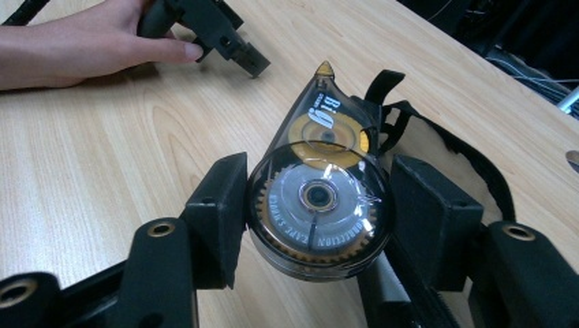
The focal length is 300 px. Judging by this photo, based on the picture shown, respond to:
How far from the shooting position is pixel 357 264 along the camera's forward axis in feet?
0.28

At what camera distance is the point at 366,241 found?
3.36 inches

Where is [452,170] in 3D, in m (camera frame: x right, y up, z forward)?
(0.123, -0.005, 0.222)

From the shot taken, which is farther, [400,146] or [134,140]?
[400,146]

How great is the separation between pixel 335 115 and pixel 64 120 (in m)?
0.26

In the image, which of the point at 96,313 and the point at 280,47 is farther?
the point at 280,47

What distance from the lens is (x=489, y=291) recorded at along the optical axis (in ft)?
0.21

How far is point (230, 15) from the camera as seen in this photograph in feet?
1.15

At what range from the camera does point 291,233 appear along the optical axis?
0.09m

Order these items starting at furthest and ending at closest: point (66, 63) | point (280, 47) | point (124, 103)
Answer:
point (280, 47), point (124, 103), point (66, 63)

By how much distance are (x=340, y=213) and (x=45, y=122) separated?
10.93 inches

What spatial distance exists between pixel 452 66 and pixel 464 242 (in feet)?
1.42

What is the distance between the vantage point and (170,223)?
69mm

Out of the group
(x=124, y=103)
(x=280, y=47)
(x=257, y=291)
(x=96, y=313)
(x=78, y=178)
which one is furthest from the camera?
(x=280, y=47)

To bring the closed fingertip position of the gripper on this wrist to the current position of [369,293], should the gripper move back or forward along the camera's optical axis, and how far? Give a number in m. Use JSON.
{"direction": "forward", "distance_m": 0.081}

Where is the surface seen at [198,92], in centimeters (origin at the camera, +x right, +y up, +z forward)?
(-9.2, 7.3, 30.3)

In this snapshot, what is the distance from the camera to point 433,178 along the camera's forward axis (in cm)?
8.2

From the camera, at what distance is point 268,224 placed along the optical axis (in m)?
0.09

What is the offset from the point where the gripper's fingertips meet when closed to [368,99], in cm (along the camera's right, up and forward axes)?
(5.9, 6.2, 14.2)

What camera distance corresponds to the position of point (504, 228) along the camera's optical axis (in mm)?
66

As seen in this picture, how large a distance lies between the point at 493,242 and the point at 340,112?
0.06 metres

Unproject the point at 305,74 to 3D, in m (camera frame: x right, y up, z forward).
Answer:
(0.019, 0.106, 0.353)

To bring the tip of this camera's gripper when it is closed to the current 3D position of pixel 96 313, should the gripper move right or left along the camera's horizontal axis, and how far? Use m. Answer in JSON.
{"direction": "left", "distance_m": 0.049}

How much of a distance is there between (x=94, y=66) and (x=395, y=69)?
0.34m

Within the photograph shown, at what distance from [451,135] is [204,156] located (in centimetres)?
19.4

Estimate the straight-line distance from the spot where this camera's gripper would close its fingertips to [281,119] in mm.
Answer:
193

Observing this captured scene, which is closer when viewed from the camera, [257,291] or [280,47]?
[257,291]
